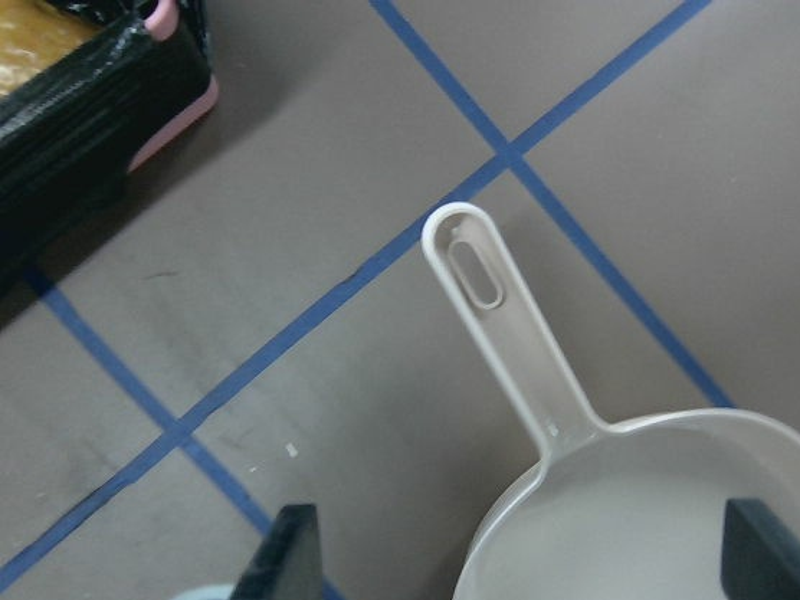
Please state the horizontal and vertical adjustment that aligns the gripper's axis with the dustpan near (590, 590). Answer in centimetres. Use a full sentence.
To line the gripper up with the dustpan near (590, 590) in its own frame, it should move 5.0 cm right and 14.1 cm down.

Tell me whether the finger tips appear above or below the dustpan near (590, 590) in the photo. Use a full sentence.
The finger tips appear above the dustpan near (590, 590) in the photo.

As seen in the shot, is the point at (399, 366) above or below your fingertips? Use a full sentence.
In the shot, the point at (399, 366) is above the fingertips.

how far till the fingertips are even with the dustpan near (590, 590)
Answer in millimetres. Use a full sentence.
The approach-axis offset between the TCP and the dustpan near (590, 590) is 191 mm.

